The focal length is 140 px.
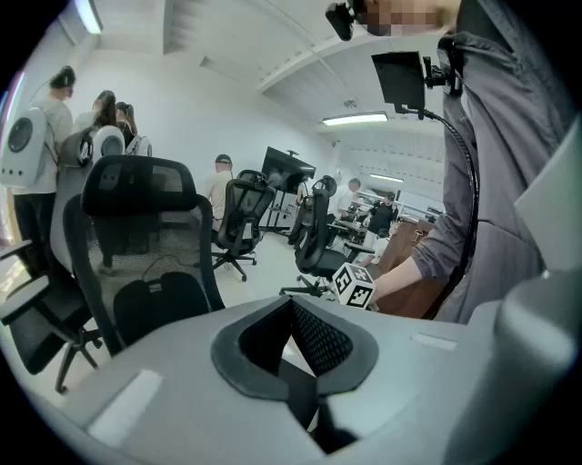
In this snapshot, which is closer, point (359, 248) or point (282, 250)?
point (359, 248)

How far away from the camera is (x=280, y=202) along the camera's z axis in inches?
117.03

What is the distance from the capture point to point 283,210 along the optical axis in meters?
3.048

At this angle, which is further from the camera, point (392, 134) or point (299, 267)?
point (392, 134)

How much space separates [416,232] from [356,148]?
4.644m

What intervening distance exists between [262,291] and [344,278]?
1.243 metres

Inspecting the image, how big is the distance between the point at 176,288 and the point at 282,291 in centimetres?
110.3

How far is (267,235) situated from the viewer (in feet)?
9.784

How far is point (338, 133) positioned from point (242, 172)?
3.629m

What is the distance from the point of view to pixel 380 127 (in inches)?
88.53

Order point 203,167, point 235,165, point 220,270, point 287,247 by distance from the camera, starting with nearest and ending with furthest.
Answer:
point 220,270 → point 203,167 → point 235,165 → point 287,247

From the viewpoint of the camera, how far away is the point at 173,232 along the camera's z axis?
381mm

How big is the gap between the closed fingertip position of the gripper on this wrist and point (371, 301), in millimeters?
307

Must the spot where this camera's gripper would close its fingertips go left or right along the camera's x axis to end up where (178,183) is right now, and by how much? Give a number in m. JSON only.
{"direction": "left", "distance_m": 0.380}

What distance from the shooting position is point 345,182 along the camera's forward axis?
437.1cm

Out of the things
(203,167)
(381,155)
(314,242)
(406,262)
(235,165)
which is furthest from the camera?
(381,155)

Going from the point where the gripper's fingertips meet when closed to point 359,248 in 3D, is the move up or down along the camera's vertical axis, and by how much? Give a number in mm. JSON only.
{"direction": "down", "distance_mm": 89}

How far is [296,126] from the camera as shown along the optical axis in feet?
8.935

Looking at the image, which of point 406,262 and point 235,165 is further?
point 235,165

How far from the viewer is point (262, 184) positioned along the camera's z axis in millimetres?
1200

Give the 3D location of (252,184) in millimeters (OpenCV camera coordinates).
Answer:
(-332, -372, 1125)

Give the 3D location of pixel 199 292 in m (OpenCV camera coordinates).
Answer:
(-0.332, 0.237, 0.417)

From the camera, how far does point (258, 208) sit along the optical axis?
1377 millimetres

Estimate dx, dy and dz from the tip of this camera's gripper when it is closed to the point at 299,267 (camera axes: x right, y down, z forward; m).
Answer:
(0.064, 0.276, 1.000)

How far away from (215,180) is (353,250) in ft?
4.608

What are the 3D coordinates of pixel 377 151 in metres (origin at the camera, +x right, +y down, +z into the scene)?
(2.688, -2.384, 3.501)

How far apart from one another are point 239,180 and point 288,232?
8.309ft
